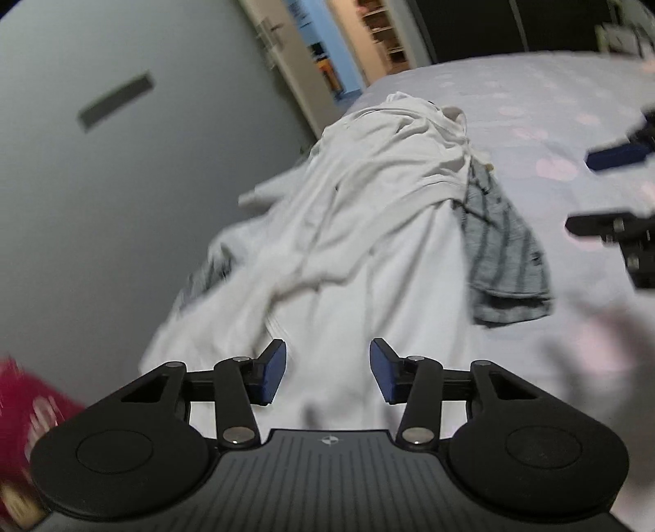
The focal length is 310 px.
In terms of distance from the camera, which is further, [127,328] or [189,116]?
[189,116]

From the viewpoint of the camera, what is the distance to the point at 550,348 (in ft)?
0.702

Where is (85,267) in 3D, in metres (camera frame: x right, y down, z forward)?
(-1.028, -0.005, 0.982)

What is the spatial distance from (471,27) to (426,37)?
1.236 ft

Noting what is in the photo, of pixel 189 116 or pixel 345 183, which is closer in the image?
pixel 345 183

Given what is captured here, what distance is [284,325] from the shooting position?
0.262 meters

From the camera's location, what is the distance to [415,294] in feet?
0.837

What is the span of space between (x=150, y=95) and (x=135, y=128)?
206 mm

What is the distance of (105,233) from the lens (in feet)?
3.497

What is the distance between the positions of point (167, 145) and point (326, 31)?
9.258 ft

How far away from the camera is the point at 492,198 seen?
33.5 cm

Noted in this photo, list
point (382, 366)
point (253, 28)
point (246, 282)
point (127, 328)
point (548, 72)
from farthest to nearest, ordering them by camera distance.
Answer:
point (253, 28) > point (127, 328) > point (548, 72) > point (246, 282) > point (382, 366)

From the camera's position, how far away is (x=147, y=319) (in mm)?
1241

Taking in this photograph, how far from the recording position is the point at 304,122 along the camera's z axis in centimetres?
211.9

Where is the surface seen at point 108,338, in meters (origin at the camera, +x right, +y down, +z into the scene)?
(-0.972, 0.313, 1.061)

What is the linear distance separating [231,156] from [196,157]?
0.799 ft

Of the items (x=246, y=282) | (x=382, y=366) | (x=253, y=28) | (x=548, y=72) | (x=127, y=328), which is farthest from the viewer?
(x=253, y=28)

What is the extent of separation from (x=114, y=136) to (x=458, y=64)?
1.626 metres

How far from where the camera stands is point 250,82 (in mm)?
1675

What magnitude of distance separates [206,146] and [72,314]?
3.633ft

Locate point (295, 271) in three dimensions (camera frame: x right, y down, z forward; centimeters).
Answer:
(-2.9, 0.3, 28.0)

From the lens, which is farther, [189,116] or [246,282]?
[189,116]

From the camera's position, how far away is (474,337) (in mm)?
253
